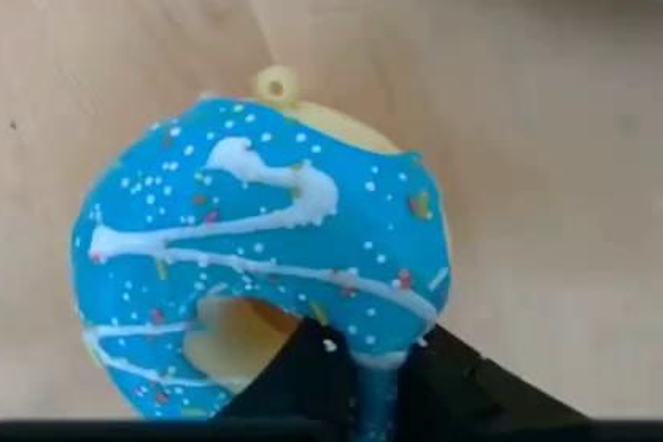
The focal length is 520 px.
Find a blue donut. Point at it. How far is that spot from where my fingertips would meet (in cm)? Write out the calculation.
Where the fingertips would meet: at (362, 311), depth ~ 10.9 cm
Blue donut: at (242, 207), depth ~ 8.2 cm
Ahead = object depth - fingertip depth = 8.2 - 10.9 = -2.7 cm
Right of the fingertips ~ -2.2 cm
Down from the fingertips ~ -2.1 cm
Straight-line distance = sqrt(ahead**2 + right**2 + down**2) = sqrt((-2.7)**2 + (-2.2)**2 + (-2.1)**2) = 4.1 cm
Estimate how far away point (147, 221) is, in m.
0.088
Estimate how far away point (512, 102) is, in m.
0.107
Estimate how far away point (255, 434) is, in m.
0.035
